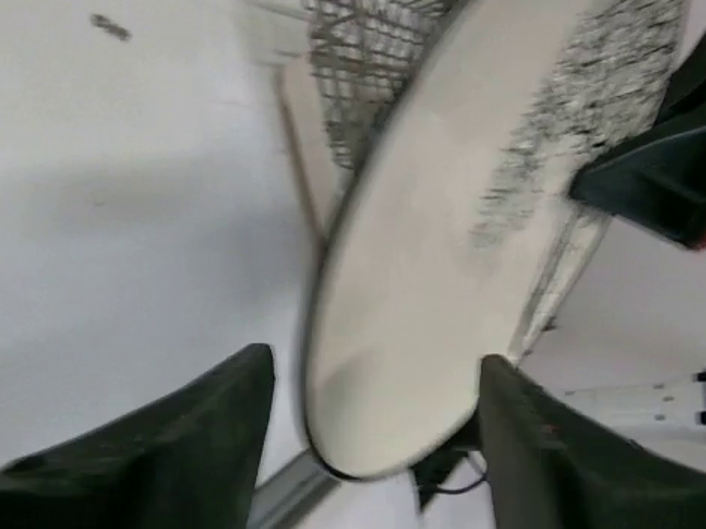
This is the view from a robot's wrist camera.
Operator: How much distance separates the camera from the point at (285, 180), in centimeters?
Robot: Approximately 59.8 centimeters.
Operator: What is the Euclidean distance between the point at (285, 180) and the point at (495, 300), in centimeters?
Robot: roughly 38.9 centimeters
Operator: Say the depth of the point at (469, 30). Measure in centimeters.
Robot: Depth: 13.7 centimeters.
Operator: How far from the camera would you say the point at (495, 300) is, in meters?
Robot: I'd say 0.243 meters.
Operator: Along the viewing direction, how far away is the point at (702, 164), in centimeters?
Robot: It's roughly 27.7 centimeters from the lens.
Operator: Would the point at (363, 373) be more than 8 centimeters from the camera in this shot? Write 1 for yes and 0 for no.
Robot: 1
